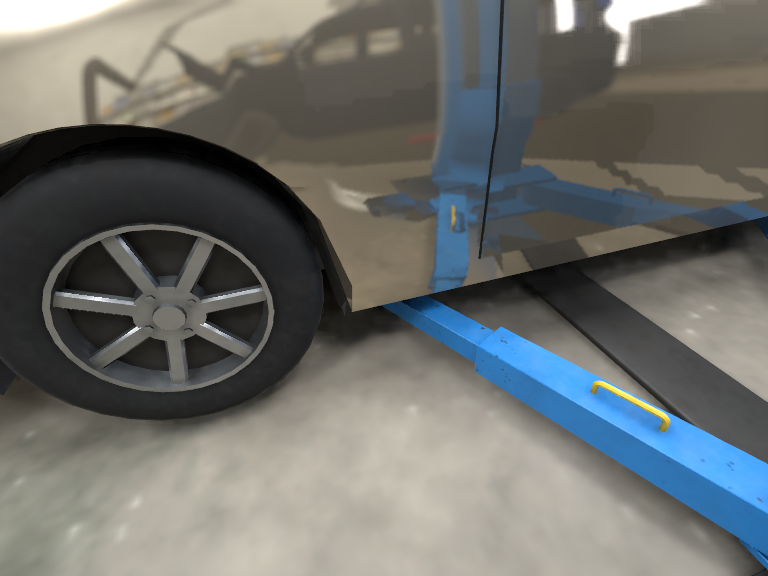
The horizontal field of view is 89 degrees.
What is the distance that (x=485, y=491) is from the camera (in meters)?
0.75

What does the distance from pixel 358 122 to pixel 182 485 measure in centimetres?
78.3

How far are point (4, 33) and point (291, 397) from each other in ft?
2.62

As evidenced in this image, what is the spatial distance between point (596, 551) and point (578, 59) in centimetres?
85.7

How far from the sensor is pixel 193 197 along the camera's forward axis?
65.0 cm

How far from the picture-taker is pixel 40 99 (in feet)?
1.71

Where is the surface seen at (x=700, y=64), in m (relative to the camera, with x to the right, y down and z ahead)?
(0.635, -0.448, 0.787)

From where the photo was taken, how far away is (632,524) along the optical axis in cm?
69.0

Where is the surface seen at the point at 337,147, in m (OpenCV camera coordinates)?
(-0.078, -0.236, 0.658)

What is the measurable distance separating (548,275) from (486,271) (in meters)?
0.49

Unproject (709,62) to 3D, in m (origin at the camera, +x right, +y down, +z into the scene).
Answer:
(0.656, -0.455, 0.791)

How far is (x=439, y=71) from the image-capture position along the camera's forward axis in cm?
64.9

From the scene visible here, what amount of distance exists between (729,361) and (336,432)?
0.99 meters

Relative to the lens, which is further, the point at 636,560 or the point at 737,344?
the point at 737,344

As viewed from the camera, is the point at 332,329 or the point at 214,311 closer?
the point at 214,311

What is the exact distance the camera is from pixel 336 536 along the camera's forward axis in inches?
27.61

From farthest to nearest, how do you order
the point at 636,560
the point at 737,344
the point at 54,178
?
the point at 737,344 > the point at 636,560 > the point at 54,178

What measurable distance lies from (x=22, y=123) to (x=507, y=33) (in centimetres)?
73.0

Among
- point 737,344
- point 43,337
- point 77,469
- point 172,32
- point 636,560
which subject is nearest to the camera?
point 172,32

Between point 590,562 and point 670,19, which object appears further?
point 670,19

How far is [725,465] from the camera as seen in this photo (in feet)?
2.06

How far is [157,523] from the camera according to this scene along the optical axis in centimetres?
73.8

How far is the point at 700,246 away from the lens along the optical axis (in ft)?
4.79
